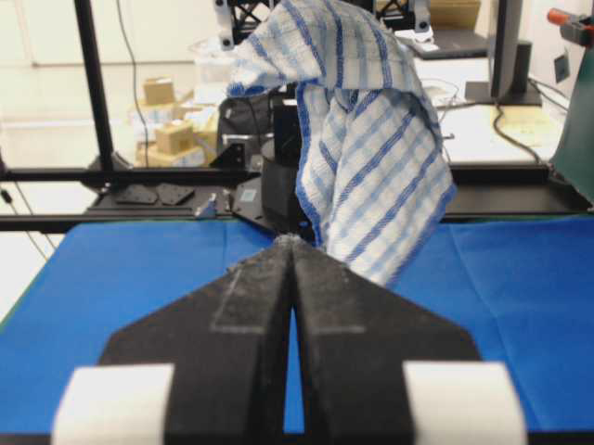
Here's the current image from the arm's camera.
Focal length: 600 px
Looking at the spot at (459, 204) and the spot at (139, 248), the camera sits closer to the spot at (139, 248).
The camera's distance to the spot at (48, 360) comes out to fifty-seven centimetres.
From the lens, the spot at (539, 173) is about ninety-six centimetres away.
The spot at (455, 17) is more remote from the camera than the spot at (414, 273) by one hundred sixty-five centimetres.
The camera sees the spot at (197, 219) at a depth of eighty-two centimetres.
